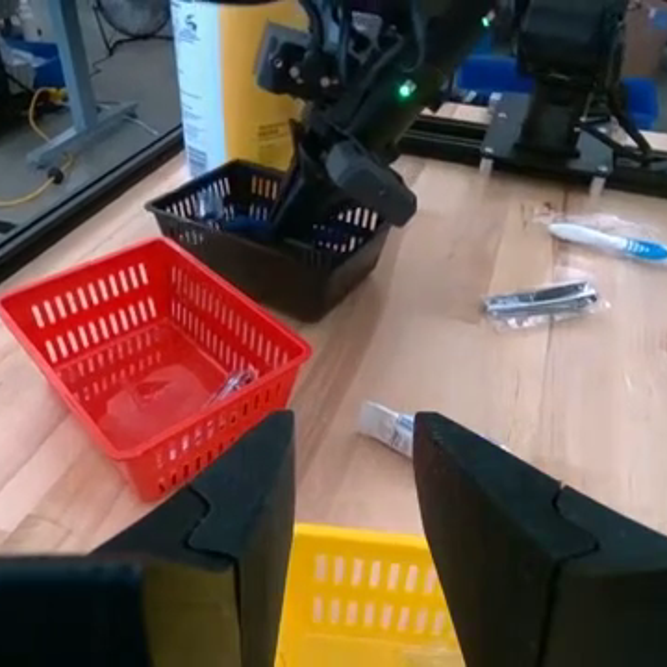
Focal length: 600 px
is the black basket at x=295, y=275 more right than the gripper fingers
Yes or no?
no
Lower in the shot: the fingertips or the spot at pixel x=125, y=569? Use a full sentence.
The spot at pixel x=125, y=569 is lower in the shot.
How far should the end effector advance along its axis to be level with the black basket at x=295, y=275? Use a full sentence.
In the gripper's forward direction, the gap from the tips to the black basket at x=295, y=275 measures 29.0 centimeters.
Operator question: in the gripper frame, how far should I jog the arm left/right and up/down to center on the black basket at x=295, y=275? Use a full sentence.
The gripper should go 1.6 centimeters to the left and 4.0 centimeters down.
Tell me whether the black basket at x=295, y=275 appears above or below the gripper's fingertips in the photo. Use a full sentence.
The black basket at x=295, y=275 appears above the gripper's fingertips in the photo.
